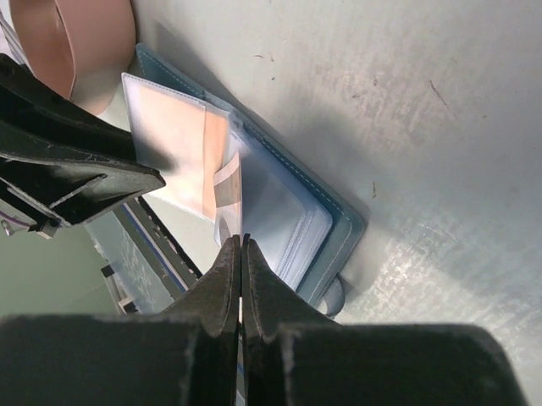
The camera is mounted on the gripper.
further back: the surface at <285, 30> or the surface at <489, 249>: surface at <285, 30>
